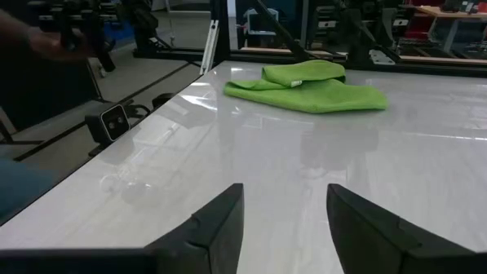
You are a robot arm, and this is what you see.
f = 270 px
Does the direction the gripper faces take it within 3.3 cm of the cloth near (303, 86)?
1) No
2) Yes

1) No

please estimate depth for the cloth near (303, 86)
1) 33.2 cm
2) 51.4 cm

2) 51.4 cm

